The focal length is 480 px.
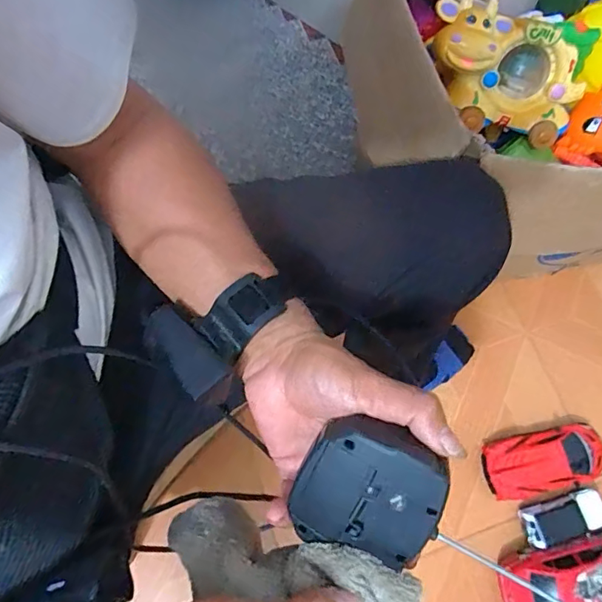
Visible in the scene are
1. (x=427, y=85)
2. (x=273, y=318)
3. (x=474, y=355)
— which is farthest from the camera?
(x=474, y=355)

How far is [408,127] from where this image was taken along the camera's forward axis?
0.534m

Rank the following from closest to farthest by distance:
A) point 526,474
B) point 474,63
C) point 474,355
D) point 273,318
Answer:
point 273,318, point 474,63, point 526,474, point 474,355

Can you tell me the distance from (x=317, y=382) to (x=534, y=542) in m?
0.586

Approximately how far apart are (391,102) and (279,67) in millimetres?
725

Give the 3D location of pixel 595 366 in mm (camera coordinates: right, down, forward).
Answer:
(500, 107, 801)

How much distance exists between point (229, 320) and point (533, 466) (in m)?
0.598

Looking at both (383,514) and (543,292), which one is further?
(543,292)

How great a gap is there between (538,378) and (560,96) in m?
0.455

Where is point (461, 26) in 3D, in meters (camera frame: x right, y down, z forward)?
(0.190, -0.325, 0.537)

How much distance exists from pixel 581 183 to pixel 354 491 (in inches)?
14.25

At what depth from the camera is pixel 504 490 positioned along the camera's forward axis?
71.6 cm

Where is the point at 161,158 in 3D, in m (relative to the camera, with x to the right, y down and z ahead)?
(-0.095, -0.100, 0.331)

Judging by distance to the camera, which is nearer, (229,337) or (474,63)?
(229,337)

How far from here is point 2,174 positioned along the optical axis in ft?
0.911

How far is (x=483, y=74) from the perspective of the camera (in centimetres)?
55.3

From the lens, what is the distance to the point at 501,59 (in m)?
0.564

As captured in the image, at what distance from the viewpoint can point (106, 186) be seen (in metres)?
0.343

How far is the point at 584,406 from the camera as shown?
30.97 inches

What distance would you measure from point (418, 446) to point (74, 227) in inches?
11.61

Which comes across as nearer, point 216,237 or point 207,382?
point 207,382

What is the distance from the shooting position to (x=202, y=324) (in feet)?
1.067

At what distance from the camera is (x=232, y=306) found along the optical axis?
1.032 ft
